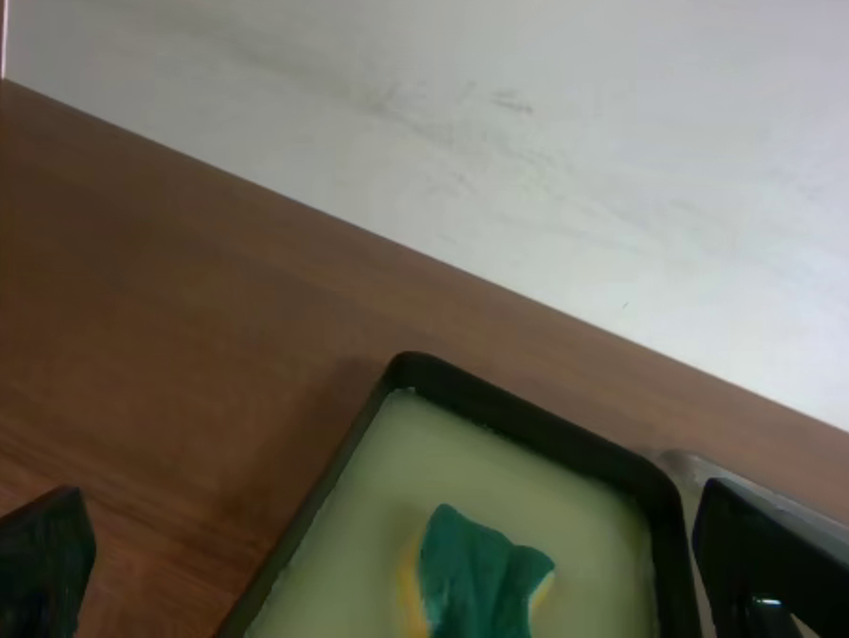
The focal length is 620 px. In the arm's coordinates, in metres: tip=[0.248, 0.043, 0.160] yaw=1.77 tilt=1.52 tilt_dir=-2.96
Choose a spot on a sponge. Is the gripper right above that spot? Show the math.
Sponge: pixel (474, 578)
Where the gripper would land: below the picture
Offset right in the picture: about 0.095 m
Offset up in the picture: about 0.120 m
Picture right, in the arm's axes = (cos(yaw), sin(yaw)) = (cos(1.77), sin(1.77)) = (-0.198, 0.980)
Picture up, in the arm's axes = (-sin(yaw), cos(yaw)) = (-0.980, -0.198)
Move = offset right * picture right + offset up * picture up = 0.095 * (-0.198, 0.980) + 0.120 * (-0.980, -0.198) = (-0.136, 0.069) m
Goal = tip + move = (0.248, 0.043) + (-0.136, 0.069) = (0.112, 0.112) m
Length of the move = sqrt((-0.136)^2 + 0.069^2) = 0.153 m
Lined up (within 0.02 m)? 0.153 >= 0.02, so no
